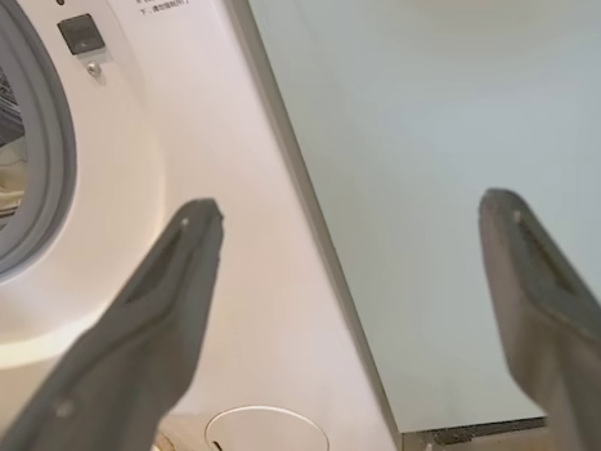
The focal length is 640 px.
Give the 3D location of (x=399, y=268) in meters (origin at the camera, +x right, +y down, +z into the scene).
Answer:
(0.071, 0.031, 0.444)

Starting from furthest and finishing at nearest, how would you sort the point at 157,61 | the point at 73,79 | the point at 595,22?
the point at 73,79 > the point at 157,61 > the point at 595,22

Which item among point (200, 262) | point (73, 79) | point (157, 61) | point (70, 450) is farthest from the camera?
point (73, 79)

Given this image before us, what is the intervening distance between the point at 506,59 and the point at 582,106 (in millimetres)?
56

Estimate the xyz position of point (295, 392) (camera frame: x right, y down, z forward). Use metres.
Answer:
(-0.002, 0.138, 0.546)

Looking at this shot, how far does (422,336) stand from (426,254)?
8.3 centimetres

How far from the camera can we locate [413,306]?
0.47m

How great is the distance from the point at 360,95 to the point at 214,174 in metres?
0.11

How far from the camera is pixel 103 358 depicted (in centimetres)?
7.7

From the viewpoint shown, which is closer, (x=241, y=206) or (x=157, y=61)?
(x=157, y=61)

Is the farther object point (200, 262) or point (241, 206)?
point (241, 206)

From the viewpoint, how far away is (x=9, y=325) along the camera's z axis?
56.0cm

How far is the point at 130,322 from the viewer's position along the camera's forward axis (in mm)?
81

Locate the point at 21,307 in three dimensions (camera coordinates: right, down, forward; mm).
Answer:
(-228, 66, 545)

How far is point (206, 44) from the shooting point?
1.155 ft

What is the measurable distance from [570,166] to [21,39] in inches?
13.82

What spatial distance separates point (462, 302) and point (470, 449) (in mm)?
234

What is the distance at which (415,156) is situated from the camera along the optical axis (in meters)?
0.38

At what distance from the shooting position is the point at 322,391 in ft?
1.77

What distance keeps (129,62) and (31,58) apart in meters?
0.06

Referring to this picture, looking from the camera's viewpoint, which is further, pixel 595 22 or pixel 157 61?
pixel 157 61

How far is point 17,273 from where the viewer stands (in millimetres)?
525

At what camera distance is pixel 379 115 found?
1.207 feet
